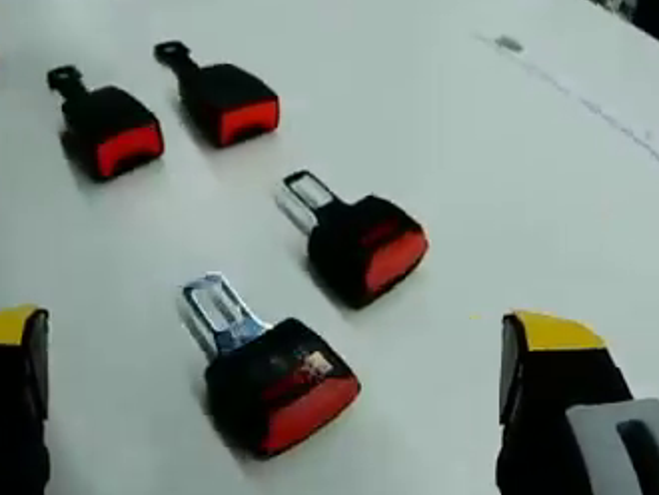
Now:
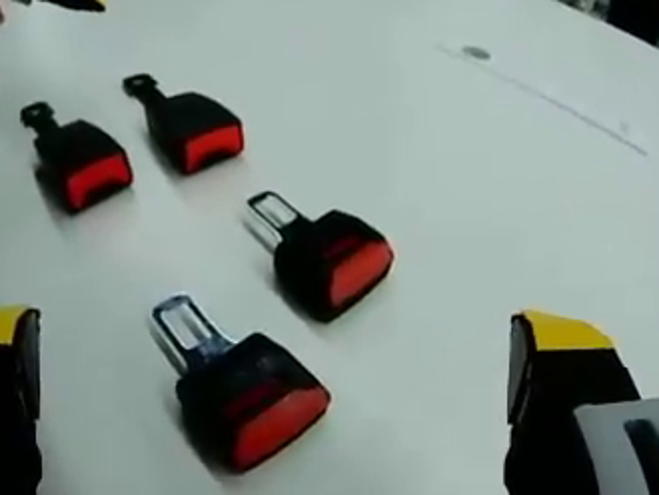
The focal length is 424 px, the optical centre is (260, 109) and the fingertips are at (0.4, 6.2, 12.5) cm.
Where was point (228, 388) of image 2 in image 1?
[259, 374]
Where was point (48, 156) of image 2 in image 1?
[76, 122]
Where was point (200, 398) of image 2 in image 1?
[228, 382]
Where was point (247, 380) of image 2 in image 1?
[280, 367]
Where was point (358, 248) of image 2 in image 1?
[395, 236]
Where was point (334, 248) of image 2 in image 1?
[372, 234]
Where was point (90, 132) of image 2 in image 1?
[121, 99]
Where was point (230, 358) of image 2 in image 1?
[262, 343]
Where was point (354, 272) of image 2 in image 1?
[389, 260]
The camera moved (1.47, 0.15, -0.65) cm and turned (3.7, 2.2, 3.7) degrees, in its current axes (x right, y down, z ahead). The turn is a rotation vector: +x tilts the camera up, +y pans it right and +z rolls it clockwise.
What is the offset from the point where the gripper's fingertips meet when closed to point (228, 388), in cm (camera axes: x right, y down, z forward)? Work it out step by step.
In image 1: (259, 374)
Lens distortion: too large to triangulate
Depth by eye: about 13.6 cm
Right of the camera: about -1.2 cm
Down from the camera: about 10.6 cm
From the fingertips = (right, down, depth) - fingertips = (-1.2, 10.6, 13.6) - (0.4, 6.2, 12.5) = (-1.6, 4.4, 1.1) cm
Between the fingers? no
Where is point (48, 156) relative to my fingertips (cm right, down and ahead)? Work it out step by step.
In image 1: (76, 122)
Lens distortion: too large to triangulate
Depth by eye: about 24.8 cm
Right of the camera: about -13.6 cm
Down from the camera: about 3.0 cm
From the fingertips = (right, down, depth) - fingertips = (-13.6, 3.0, 24.8) - (0.4, 6.2, 12.5) = (-14.0, -3.2, 12.3) cm
Between the fingers? no
